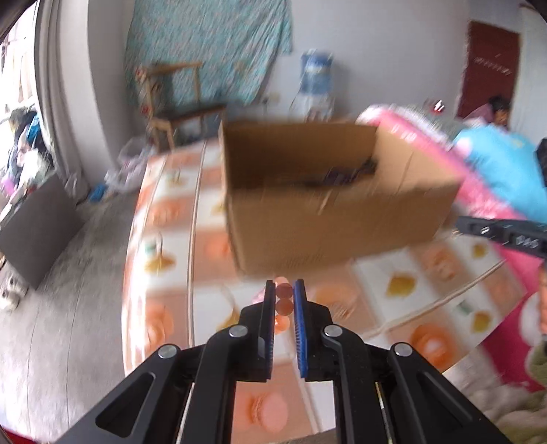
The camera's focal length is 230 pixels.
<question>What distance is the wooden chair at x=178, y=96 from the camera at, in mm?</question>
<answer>1522</answer>
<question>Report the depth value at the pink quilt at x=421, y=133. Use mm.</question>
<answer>561</answer>
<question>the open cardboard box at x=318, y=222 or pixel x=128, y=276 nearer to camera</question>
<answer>open cardboard box at x=318, y=222</answer>
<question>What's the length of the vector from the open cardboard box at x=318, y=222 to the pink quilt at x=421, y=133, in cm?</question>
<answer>61.5</answer>
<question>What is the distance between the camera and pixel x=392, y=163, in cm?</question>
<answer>36.2</answer>
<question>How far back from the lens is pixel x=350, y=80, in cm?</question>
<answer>170.2</answer>
